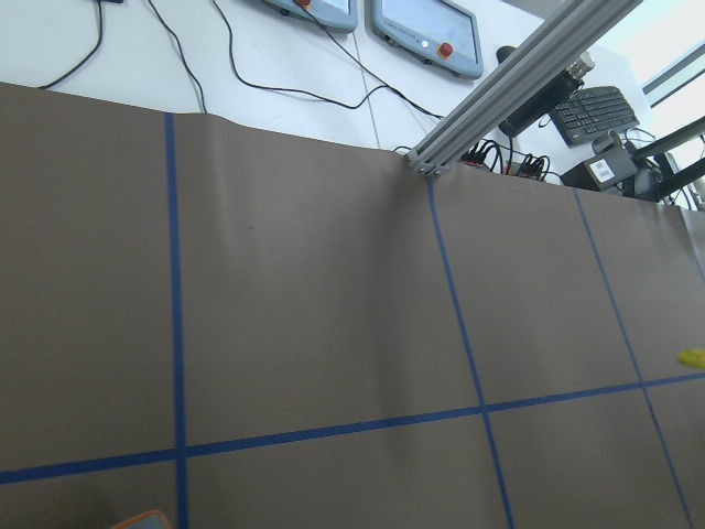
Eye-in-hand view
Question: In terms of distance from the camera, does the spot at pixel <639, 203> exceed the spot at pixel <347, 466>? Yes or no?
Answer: Yes

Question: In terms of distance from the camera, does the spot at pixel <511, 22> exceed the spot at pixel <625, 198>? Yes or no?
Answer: Yes

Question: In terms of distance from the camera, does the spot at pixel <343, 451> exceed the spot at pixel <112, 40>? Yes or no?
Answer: No

